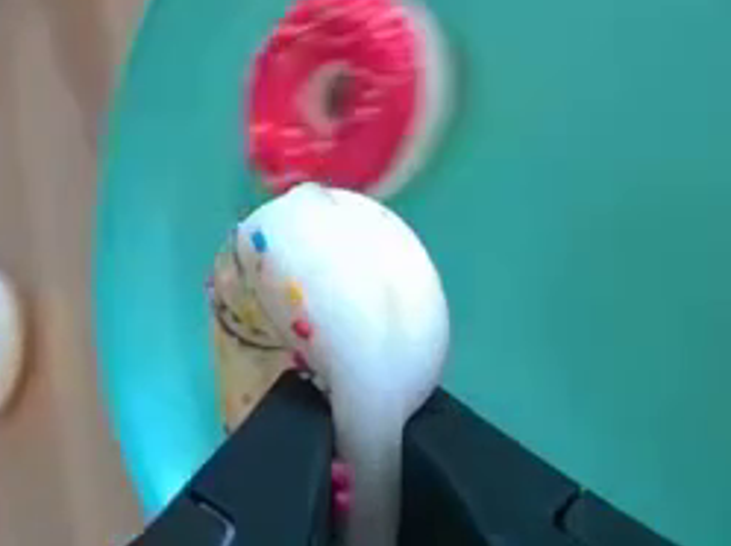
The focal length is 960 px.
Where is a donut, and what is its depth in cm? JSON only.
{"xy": [347, 92], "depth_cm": 19.8}
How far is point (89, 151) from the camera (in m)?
0.290
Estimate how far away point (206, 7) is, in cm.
23.1
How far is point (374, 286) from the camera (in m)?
0.100
